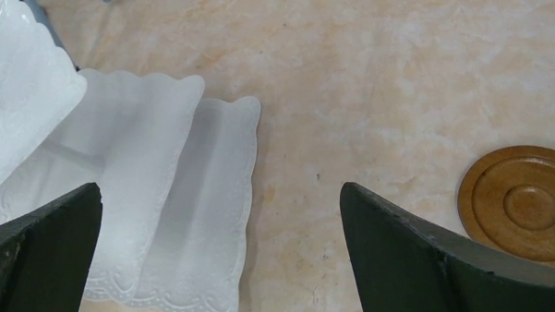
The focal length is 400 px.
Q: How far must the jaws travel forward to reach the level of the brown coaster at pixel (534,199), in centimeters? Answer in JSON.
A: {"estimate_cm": 9.7}
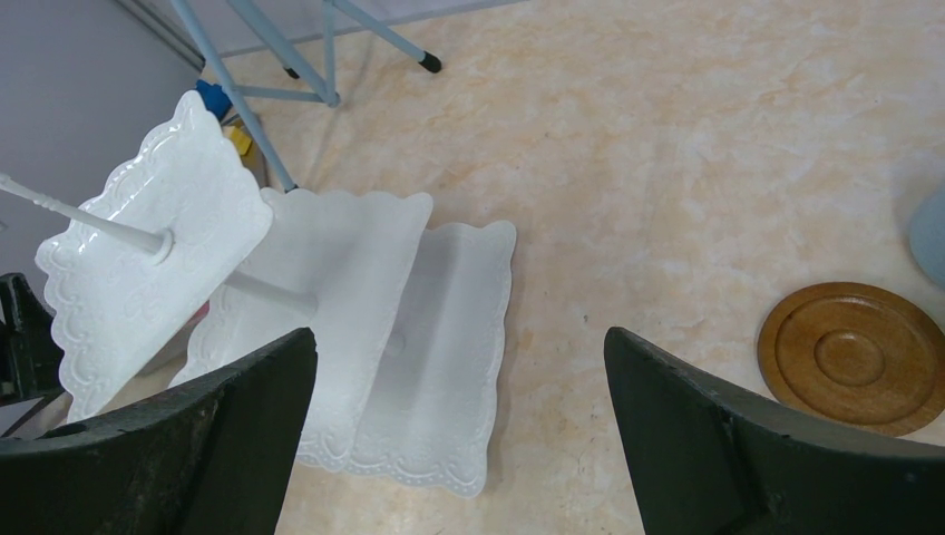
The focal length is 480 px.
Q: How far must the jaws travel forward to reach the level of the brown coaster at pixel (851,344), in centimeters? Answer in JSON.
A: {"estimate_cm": 9.5}
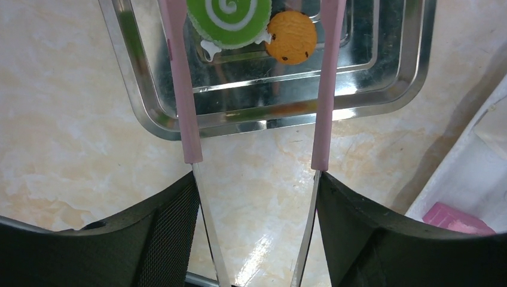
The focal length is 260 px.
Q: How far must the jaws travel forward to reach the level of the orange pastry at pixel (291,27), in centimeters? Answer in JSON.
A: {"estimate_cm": 12.3}
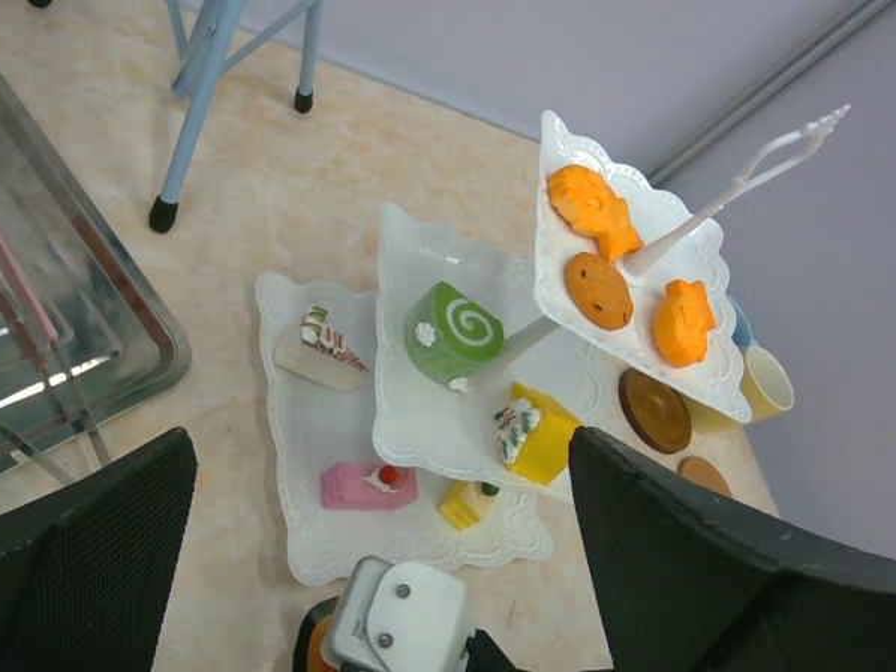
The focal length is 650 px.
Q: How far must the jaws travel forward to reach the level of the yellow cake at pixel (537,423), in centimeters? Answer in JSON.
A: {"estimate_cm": 13.9}
